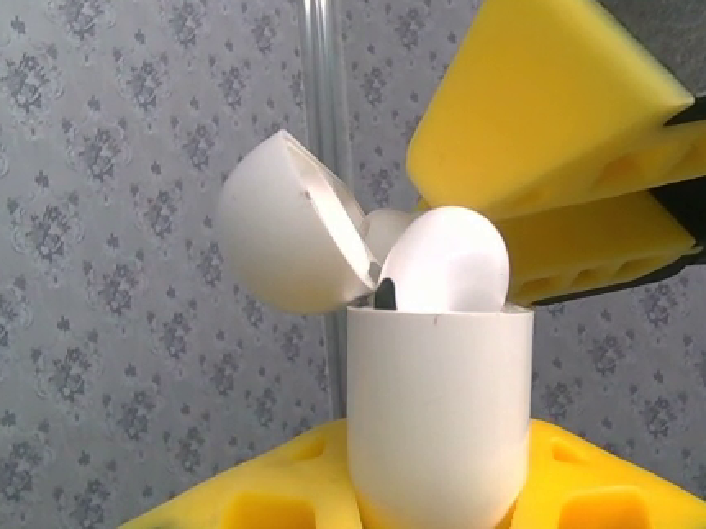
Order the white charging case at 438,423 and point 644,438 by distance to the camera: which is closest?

The white charging case at 438,423

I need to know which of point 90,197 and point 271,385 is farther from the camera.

Point 271,385

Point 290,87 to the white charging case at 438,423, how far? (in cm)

79 cm

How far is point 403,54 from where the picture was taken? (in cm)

75 cm

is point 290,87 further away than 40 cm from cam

Yes

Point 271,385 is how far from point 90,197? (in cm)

32 cm

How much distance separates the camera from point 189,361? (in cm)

72 cm

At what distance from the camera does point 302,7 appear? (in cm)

81 cm

